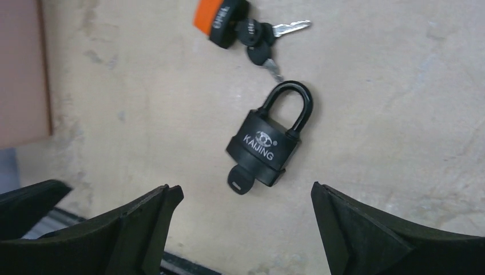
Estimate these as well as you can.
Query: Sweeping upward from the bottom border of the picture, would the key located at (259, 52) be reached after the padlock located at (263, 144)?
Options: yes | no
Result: yes
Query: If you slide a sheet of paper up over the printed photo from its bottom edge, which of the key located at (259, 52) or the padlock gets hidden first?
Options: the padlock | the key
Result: the padlock
